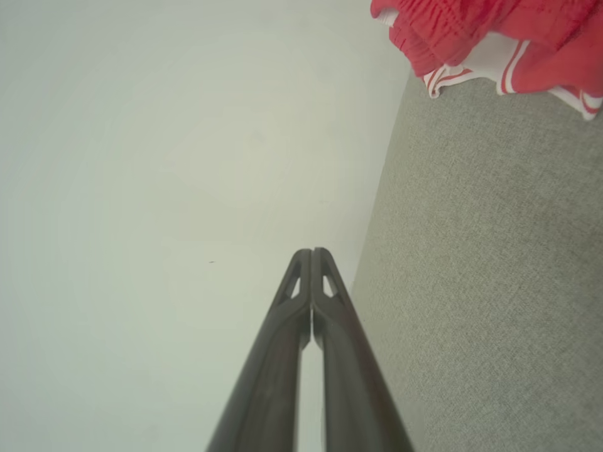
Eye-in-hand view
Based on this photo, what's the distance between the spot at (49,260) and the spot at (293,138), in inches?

Just about 19.1 in.

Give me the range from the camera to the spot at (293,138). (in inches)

The depth is 20.4 in.

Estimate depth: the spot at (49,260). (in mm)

566 mm, roughly.

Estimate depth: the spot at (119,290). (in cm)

The depth is 62.3 cm.

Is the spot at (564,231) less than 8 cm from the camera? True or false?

false

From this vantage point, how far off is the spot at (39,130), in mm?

Close to 479 mm.

